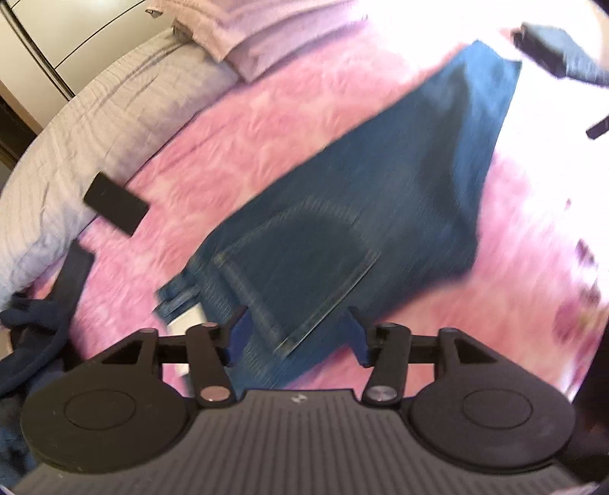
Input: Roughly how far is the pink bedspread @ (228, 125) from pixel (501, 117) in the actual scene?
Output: approx. 529 millimeters
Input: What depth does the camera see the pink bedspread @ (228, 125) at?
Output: approx. 507 millimeters
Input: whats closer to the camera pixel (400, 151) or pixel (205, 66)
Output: pixel (400, 151)
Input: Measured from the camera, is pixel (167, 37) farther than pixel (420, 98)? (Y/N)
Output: Y
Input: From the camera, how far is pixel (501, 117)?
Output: approx. 388 millimeters
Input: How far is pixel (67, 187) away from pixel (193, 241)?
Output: approx. 362 millimeters
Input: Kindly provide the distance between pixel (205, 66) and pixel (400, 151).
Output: approx. 445 millimeters
